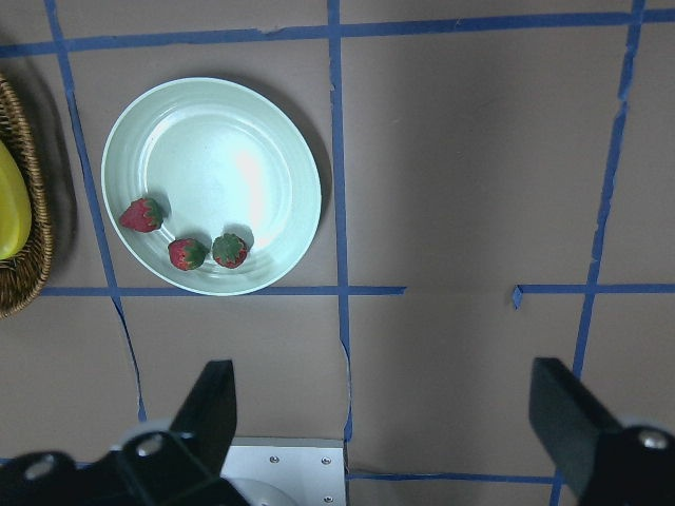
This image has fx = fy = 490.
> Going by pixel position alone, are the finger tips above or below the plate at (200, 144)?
below
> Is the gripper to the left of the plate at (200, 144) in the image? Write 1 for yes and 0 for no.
0
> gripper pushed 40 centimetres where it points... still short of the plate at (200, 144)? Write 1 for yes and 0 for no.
0
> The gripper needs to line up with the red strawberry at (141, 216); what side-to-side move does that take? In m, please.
left: 0.200 metres
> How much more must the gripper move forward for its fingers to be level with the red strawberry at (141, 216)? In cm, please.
28.6 centimetres
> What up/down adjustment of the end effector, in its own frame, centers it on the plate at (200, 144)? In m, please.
up: 0.073 metres
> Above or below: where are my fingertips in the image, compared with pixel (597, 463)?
above
